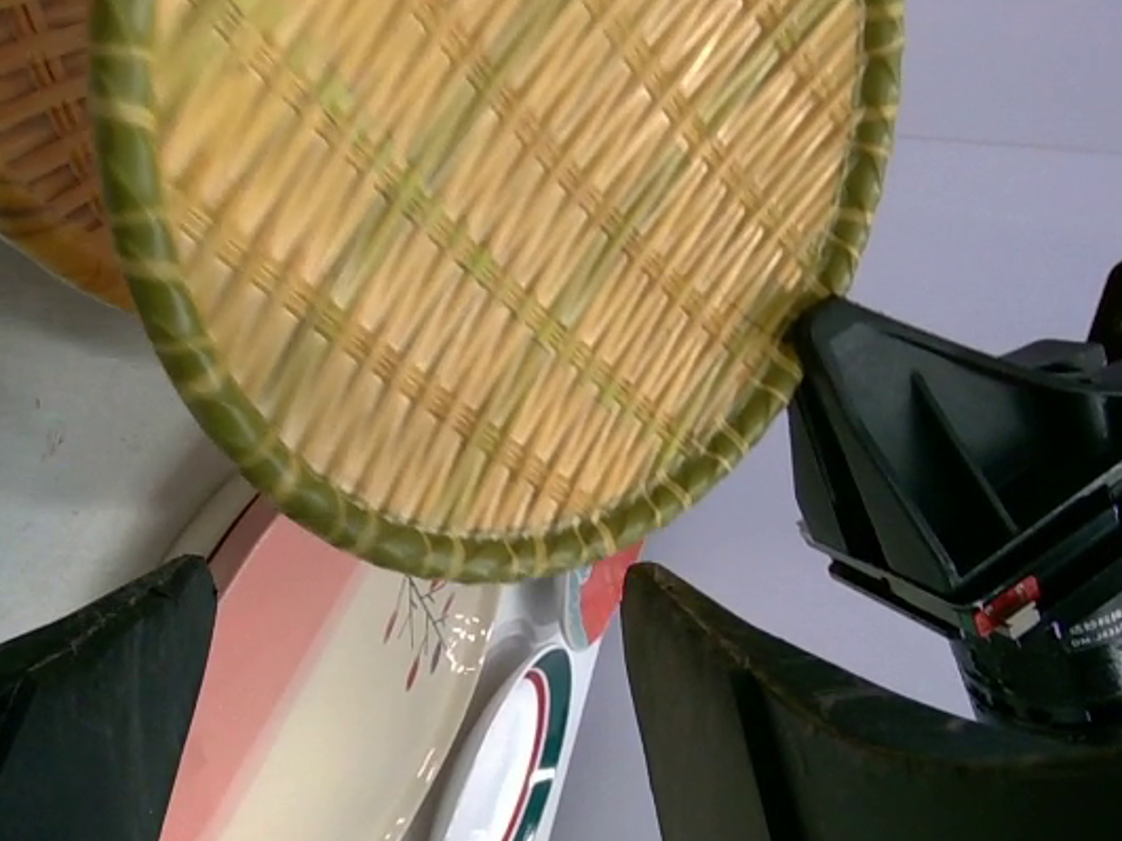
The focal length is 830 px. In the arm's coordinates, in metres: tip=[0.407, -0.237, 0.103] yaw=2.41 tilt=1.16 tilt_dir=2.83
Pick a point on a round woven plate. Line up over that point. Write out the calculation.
Round woven plate: pixel (473, 239)
Going straight down, the gripper lands at: (378, 567)
Error right in the picture: about 0.038 m
Error up in the picture: about 0.052 m
Picture right, in the arm's axes = (cos(yaw), sin(yaw)) = (cos(2.41), sin(2.41)) = (-0.744, 0.668)
Picture up, in the arm's axes = (-sin(yaw), cos(yaw)) = (-0.668, -0.744)
Move = error right * picture right + error up * picture up = 0.038 * (-0.744, 0.668) + 0.052 * (-0.668, -0.744) = (-0.063, -0.013) m
Target = tip + move = (0.407, -0.237) + (-0.063, -0.013) = (0.344, -0.250) m
Distance to move = sqrt((-0.063)^2 + (-0.013)^2) = 0.064 m
Lined up already (within 0.02 m)? 0.064 >= 0.02, so no
